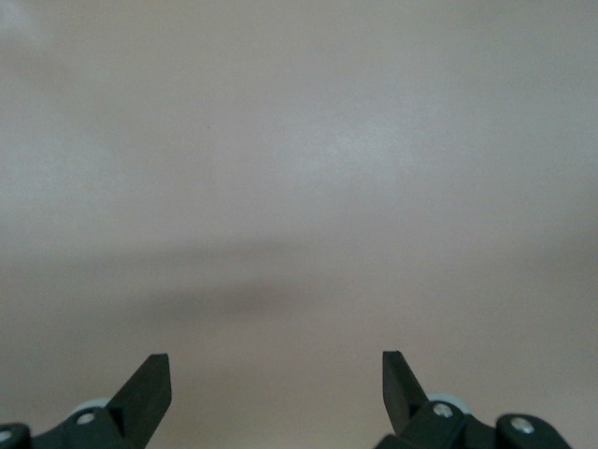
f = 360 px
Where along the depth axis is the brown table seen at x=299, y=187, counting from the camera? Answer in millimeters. 613 mm
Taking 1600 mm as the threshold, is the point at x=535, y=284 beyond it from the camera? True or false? False
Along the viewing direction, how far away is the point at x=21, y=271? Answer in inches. 24.6 in
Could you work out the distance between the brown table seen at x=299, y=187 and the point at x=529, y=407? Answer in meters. 0.584 m
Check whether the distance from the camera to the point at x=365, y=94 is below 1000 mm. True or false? True
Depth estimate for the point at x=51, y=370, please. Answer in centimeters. 64.4 cm
